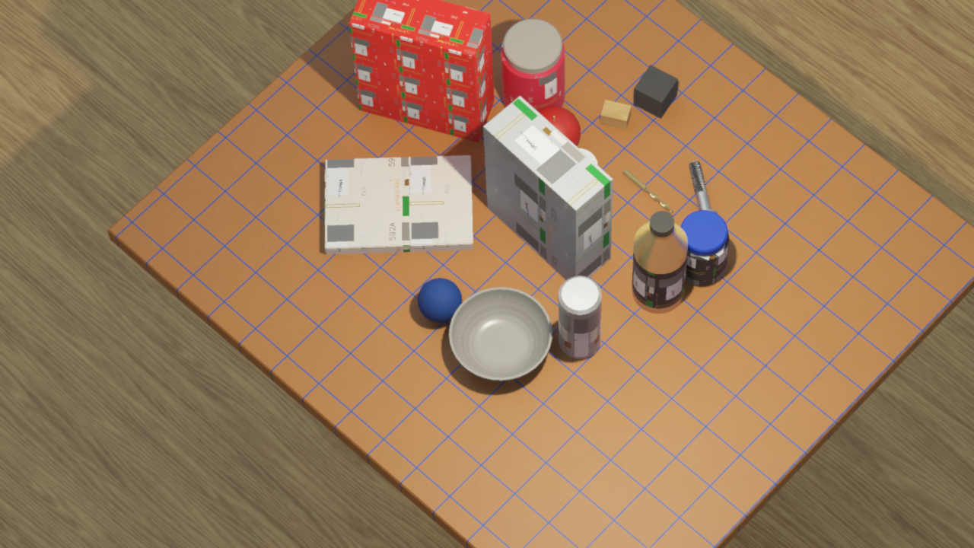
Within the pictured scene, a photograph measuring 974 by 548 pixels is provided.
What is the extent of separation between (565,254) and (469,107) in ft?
0.79

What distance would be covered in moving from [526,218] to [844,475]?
0.95 meters

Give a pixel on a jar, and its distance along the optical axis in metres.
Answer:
(533, 65), 3.817 metres

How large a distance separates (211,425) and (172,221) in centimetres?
75.6

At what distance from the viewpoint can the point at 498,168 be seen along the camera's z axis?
3751 millimetres

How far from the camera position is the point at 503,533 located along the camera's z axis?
12.057 feet

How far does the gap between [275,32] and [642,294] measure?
1.31m

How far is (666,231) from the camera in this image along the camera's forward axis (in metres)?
3.65

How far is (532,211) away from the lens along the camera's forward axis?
3757 mm

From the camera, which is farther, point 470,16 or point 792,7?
point 792,7

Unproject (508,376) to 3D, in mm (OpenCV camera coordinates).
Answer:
(27, 128, 3753)

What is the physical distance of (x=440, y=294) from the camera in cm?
376.3

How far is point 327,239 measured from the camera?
384.6 cm

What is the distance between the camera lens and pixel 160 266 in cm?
385.5

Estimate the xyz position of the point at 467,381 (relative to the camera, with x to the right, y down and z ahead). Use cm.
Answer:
(-2.4, 13.5, 376.9)

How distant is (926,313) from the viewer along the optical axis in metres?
3.80

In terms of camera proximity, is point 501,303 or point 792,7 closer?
point 501,303
